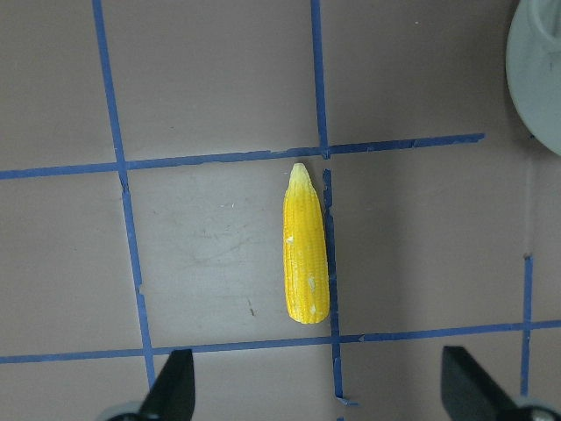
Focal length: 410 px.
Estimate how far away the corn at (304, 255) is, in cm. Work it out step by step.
Actual span: about 18.1 cm
Edges: (300, 163), (308, 322)
Apparent span = sqrt((308 - 300)^2 + (322 - 163)^2) = 159 px
Depth = focal length * actual span / apparent span = 410 * 18.1 / 159 = 46.7 cm
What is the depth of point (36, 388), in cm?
53.2
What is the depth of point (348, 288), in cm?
50.2
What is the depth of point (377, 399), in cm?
53.0
